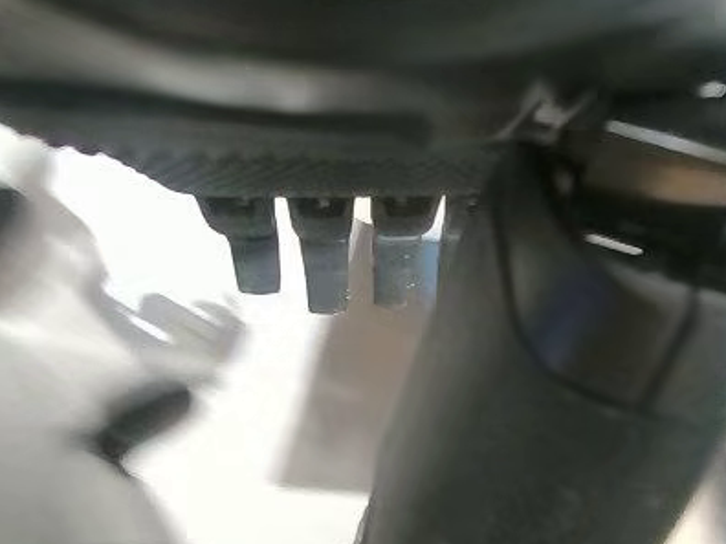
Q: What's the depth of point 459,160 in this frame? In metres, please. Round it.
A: 0.06 metres
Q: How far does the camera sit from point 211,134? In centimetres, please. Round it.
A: 6 centimetres
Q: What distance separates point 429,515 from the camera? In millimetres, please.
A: 68 millimetres
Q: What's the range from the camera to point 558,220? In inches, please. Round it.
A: 2 inches
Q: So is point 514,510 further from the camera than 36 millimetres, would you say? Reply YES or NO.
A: YES
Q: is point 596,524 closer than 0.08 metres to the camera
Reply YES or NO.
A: YES
